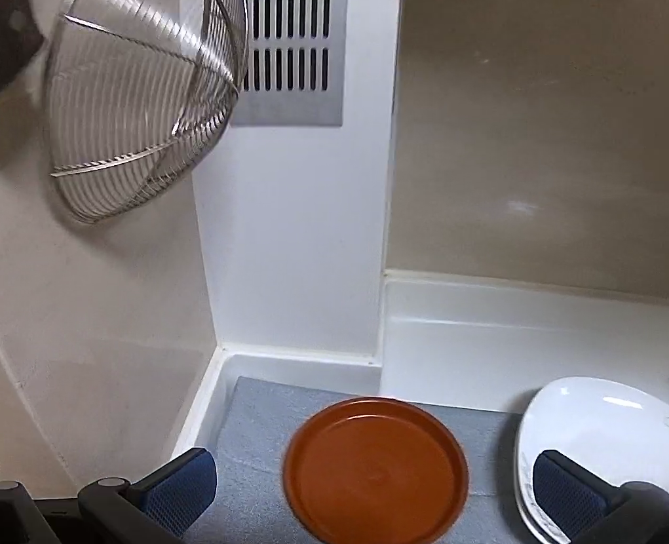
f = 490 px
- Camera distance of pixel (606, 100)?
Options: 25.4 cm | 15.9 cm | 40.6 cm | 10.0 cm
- 40.6 cm
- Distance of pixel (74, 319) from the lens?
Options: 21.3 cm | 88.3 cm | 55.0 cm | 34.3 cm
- 21.3 cm
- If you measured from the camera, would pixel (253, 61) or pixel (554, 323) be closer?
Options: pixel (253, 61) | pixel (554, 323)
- pixel (253, 61)
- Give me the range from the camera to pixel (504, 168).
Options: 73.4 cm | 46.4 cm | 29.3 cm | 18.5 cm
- 46.4 cm
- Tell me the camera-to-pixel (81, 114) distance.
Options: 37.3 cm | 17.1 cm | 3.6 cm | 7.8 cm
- 17.1 cm
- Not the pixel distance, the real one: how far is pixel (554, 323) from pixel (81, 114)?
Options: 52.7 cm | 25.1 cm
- 52.7 cm
